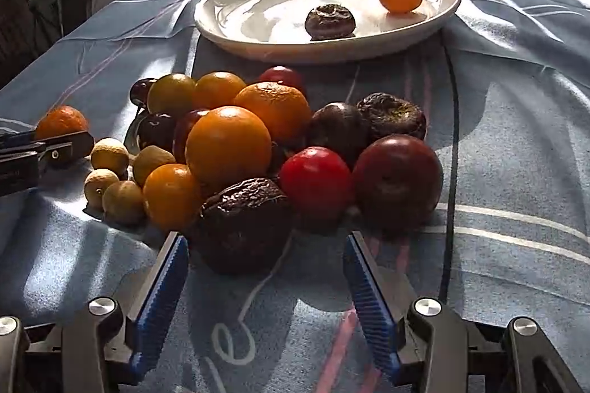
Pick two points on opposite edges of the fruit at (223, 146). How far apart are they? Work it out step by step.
Real span ≈ 3.8 cm
Endpoints: (185, 158), (268, 133)
Span in pixels = √((268 − 185)² + (158 − 133)²) = 87 px
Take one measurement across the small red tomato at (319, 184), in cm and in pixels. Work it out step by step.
Real span ≈ 3.2 cm
Endpoints: (296, 153), (341, 214)
Span in pixels = √((341 − 296)² + (214 − 153)²) = 76 px
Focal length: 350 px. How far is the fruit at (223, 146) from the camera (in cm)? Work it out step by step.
Depth = focal length × real span ÷ span in pixels = 350 × 3.8 ÷ 87 = 15.3 cm
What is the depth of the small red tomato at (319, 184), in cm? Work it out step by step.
Depth = focal length × real span ÷ span in pixels = 350 × 3.2 ÷ 76 = 14.7 cm
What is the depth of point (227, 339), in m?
0.115
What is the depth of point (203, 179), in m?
0.152
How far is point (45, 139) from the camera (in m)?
0.204
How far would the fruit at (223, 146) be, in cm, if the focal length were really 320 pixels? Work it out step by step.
Depth = focal length × real span ÷ span in pixels = 320 × 3.8 ÷ 87 = 14.0 cm
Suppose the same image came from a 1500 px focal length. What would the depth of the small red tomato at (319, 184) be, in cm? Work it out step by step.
Depth = focal length × real span ÷ span in pixels = 1500 × 3.2 ÷ 76 = 63.2 cm
